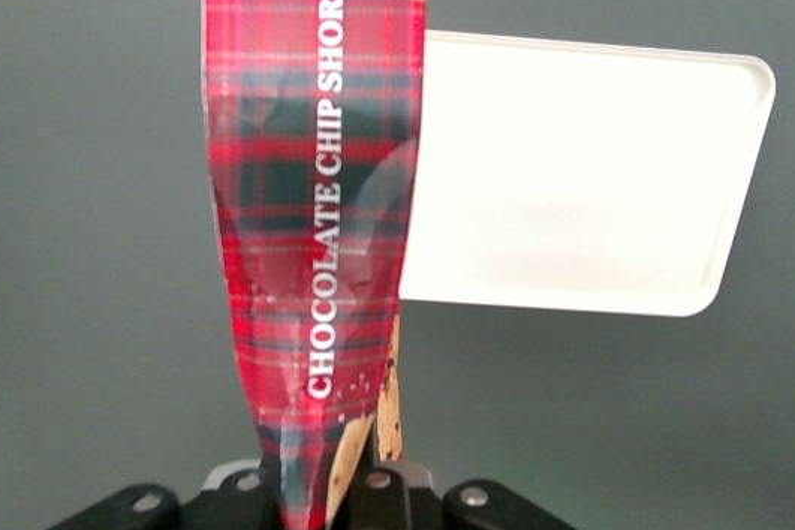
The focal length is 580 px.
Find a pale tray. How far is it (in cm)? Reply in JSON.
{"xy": [586, 175], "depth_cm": 55.7}
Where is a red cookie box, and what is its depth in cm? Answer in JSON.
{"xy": [316, 175], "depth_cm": 9.3}
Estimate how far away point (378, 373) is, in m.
0.106
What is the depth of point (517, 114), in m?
0.539
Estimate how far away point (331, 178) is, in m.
0.094
